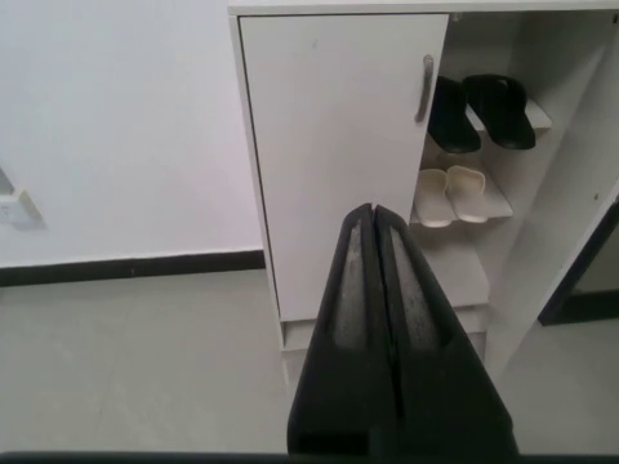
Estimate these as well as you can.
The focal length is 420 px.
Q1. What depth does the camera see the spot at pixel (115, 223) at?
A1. 1.073 m

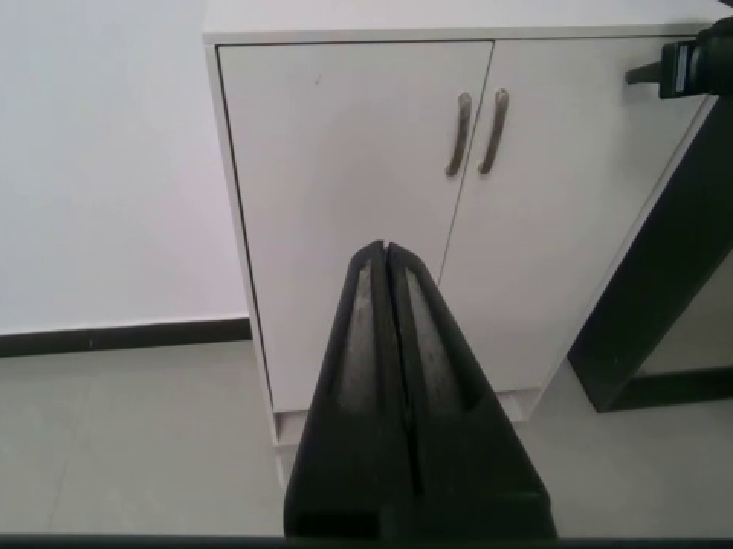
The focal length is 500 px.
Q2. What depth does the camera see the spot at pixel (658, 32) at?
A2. 0.481 m

